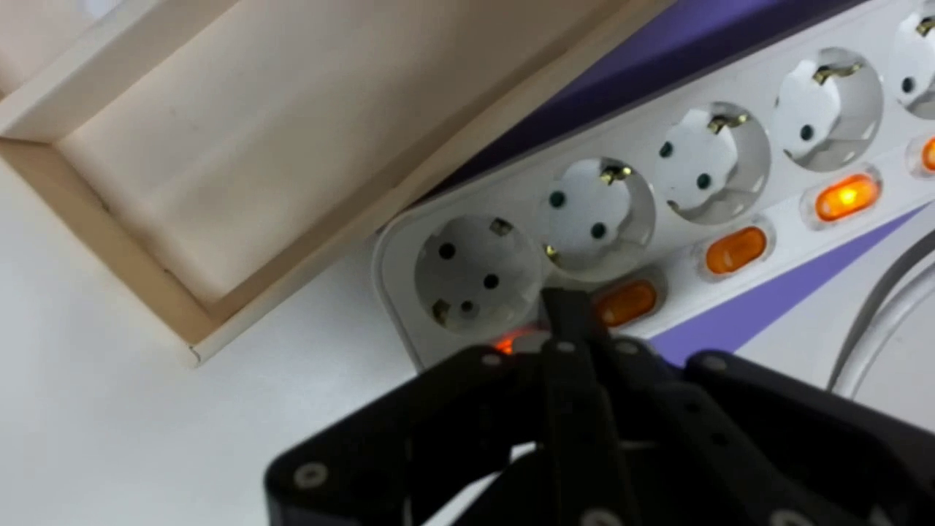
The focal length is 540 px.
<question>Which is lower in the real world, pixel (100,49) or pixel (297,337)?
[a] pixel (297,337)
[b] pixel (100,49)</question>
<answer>a</answer>
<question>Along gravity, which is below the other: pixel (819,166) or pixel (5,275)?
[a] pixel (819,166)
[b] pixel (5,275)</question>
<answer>b</answer>
